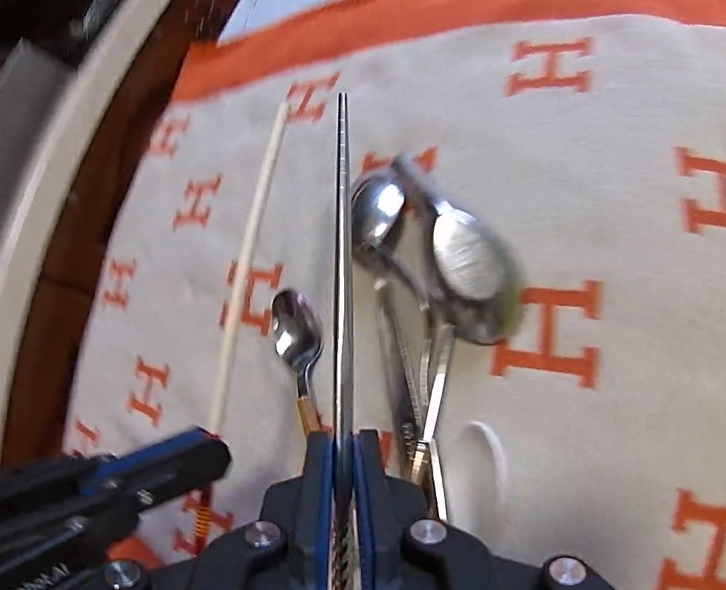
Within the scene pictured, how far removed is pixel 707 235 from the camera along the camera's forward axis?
146 mm

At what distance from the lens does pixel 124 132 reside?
428 mm

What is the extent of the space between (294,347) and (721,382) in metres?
0.195

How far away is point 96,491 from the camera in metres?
0.114

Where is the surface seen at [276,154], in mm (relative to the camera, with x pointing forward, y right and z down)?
(292, -57, -95)

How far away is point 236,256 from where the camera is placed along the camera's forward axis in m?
0.278

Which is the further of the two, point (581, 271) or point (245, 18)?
point (245, 18)

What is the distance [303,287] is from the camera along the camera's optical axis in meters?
0.242

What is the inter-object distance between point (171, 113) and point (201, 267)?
0.205 meters

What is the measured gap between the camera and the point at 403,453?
0.593ft

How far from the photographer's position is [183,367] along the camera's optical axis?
0.272m

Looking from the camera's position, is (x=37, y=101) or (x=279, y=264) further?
(x=37, y=101)

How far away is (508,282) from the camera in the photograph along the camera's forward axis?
0.176 m

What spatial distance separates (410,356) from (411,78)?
6.65 inches

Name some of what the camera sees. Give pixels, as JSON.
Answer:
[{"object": "metal chopstick", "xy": [343, 275]}]

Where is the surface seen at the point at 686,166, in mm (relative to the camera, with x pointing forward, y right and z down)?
(158, 143, -59)

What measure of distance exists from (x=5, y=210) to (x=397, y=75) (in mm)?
405

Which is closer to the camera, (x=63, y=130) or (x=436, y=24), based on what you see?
(x=436, y=24)
